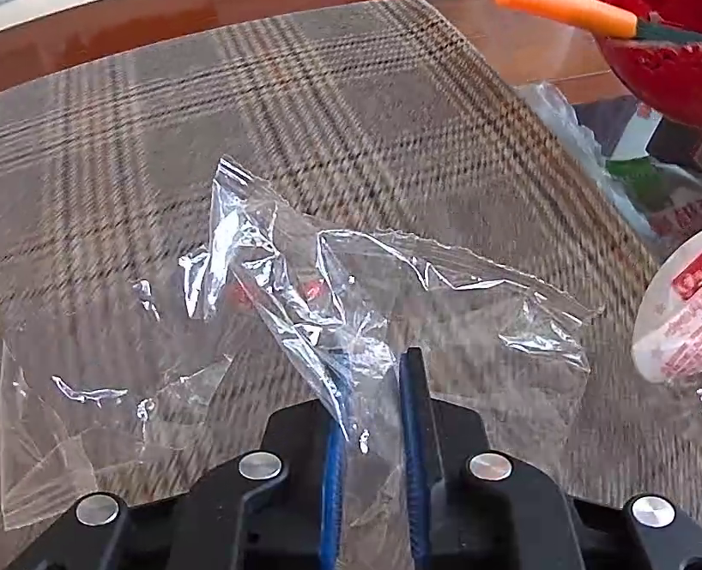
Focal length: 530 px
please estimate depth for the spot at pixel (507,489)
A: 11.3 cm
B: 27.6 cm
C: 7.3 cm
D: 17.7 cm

C

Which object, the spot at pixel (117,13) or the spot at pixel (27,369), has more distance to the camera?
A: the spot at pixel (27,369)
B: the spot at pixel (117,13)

B

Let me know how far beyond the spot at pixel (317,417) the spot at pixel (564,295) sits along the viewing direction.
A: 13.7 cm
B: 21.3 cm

A

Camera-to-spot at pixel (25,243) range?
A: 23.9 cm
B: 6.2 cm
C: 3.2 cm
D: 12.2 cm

A

